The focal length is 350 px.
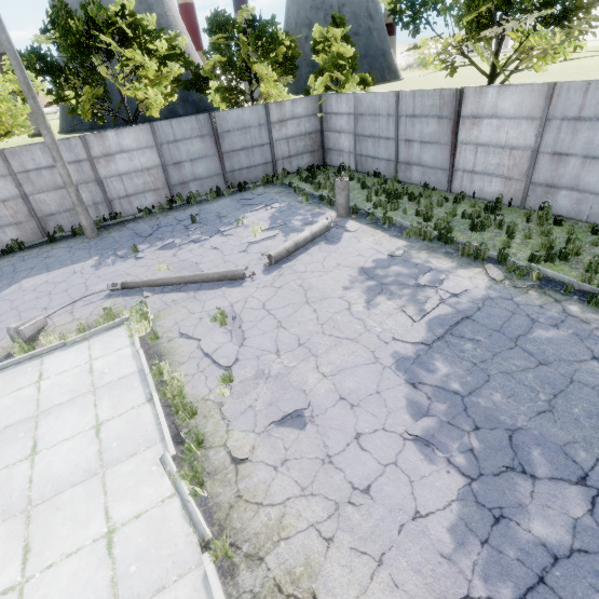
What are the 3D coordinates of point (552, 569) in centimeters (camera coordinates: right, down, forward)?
(270, 289, 393)

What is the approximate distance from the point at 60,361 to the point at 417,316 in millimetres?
7988

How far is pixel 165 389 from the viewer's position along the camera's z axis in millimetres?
6303

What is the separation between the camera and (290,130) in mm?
18493

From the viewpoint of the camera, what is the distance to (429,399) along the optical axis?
5.87 meters

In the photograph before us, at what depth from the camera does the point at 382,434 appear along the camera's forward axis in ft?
17.8

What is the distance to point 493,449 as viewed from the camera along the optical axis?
5.05 metres

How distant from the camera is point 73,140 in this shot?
13.6 metres

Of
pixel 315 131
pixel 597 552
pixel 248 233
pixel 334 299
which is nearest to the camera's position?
pixel 597 552

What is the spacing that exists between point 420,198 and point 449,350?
8.32 meters

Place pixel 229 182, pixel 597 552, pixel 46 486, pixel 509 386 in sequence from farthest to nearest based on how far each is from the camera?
1. pixel 229 182
2. pixel 509 386
3. pixel 46 486
4. pixel 597 552

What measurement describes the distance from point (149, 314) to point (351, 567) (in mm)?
6857

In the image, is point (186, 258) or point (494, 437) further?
point (186, 258)

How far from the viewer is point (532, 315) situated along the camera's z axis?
24.3 feet

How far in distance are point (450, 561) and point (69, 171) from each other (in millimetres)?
15730

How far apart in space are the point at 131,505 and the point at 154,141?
15.2 meters

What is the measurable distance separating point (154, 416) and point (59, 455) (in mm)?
1533

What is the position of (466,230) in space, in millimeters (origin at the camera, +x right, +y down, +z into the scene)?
(5260, -2210, 11103)

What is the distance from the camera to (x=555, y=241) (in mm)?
9285

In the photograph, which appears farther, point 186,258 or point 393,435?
point 186,258

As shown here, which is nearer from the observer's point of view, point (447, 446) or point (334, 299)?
point (447, 446)

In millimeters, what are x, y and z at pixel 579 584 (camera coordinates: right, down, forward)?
(2884, 2943, 3808)

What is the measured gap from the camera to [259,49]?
18.5 meters
